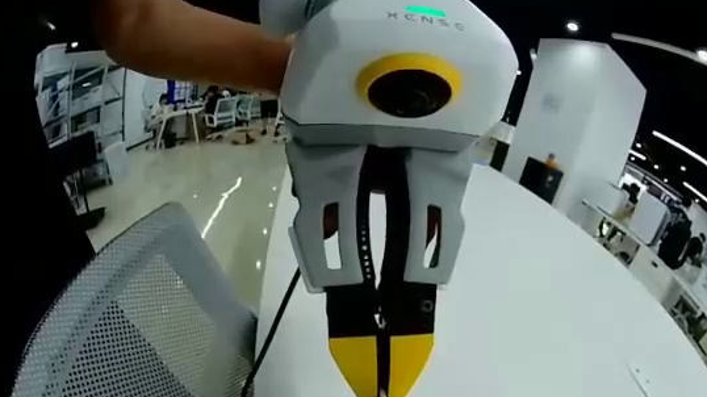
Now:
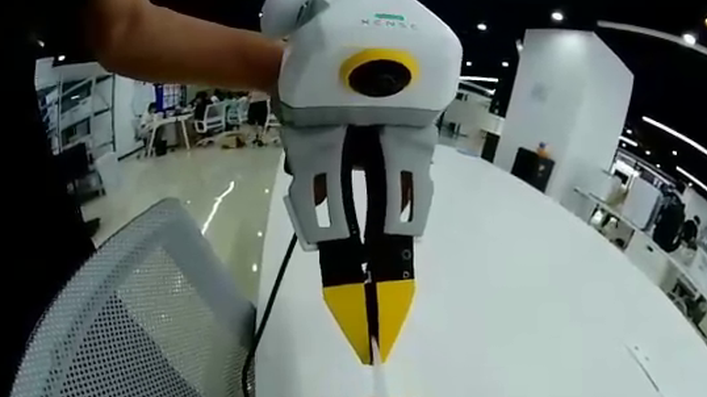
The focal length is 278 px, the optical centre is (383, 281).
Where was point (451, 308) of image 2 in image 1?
[452, 323]
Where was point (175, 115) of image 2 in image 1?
[186, 107]
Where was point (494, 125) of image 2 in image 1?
[505, 133]
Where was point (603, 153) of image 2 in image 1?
[612, 166]
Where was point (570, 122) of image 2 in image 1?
[581, 134]
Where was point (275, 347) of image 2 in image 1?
[274, 357]
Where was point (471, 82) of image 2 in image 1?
hidden
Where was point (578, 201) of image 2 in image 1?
[585, 214]
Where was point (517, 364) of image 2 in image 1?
[514, 383]
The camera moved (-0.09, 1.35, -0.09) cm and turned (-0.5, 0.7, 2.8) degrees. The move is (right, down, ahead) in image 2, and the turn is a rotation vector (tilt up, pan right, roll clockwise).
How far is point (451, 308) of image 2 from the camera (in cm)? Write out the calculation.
Match in image 1: (452, 323)
Lens distortion: small
Without the rotation = (452, 323) rotated by (0.5, -0.7, -2.8) degrees = (450, 317)
Disparity in y = 317 − 308 = 9 px, too small to triangulate
Depth by eye ≈ 36.9 cm
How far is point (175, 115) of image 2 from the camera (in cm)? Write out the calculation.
Match in image 1: (186, 107)
Lens distortion: too large to triangulate
Depth by eye ≈ 328.4 cm
